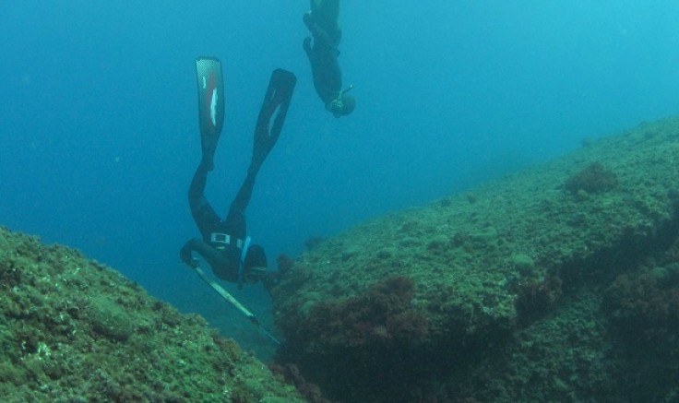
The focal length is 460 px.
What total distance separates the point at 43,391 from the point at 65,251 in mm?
2463

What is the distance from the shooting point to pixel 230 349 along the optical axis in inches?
159

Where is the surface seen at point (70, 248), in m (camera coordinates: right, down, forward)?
(-2.72, 0.48, 4.62)

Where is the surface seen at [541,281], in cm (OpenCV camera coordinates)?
(254, 101, 575)

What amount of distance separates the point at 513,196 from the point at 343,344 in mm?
5243

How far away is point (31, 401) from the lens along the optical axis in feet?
7.30

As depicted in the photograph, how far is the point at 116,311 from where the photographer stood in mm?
3377

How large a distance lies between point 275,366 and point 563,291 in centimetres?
373

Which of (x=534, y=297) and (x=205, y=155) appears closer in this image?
(x=534, y=297)

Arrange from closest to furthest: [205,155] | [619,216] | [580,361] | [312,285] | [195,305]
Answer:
[580,361] < [619,216] < [312,285] < [205,155] < [195,305]

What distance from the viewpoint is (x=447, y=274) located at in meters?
6.20

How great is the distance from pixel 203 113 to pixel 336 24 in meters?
6.47

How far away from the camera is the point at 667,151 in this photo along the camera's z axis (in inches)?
311

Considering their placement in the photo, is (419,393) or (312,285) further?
(312,285)

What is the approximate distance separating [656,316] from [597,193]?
2379 millimetres

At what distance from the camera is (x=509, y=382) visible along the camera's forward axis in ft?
17.5

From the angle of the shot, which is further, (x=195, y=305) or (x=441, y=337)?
(x=195, y=305)

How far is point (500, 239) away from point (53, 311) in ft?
18.7

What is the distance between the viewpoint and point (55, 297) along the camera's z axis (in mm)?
3096

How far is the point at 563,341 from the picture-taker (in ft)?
17.9

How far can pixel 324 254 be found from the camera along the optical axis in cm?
995

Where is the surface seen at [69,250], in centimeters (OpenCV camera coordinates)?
(-270, 49, 457)

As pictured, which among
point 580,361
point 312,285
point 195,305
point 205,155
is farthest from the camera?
point 195,305
